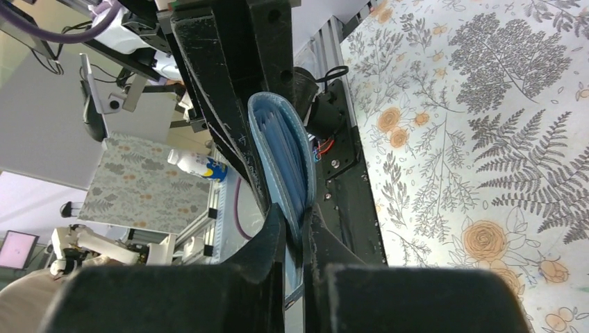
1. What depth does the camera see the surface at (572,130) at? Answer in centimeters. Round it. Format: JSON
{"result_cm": 27}
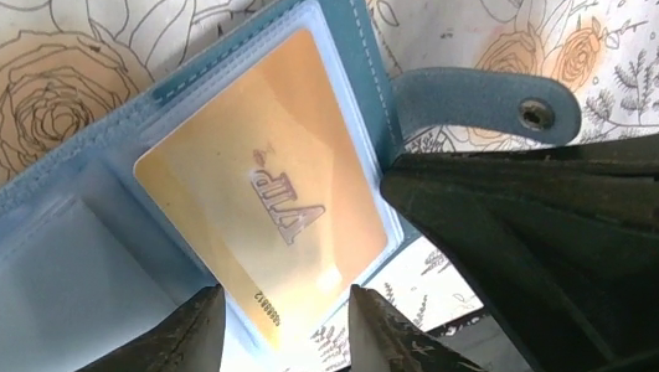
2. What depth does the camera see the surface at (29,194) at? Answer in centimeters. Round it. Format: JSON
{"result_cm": 11}
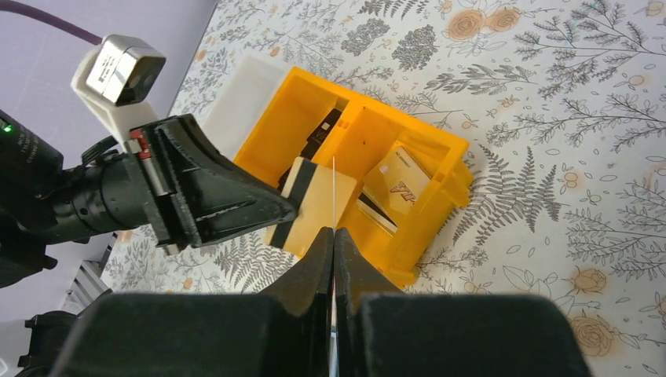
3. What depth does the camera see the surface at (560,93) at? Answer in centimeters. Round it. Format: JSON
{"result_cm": 30}
